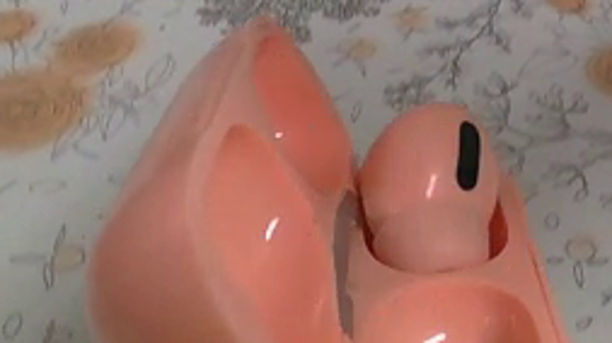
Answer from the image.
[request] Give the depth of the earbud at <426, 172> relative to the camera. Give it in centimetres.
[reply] About 9.4 cm.
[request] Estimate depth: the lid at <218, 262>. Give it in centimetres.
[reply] About 6.1 cm.
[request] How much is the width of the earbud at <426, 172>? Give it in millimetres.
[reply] About 14 mm.
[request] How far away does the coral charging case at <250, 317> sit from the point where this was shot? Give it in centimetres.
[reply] About 6.1 cm.
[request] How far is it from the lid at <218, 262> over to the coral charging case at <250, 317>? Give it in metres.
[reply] About 0.004 m.
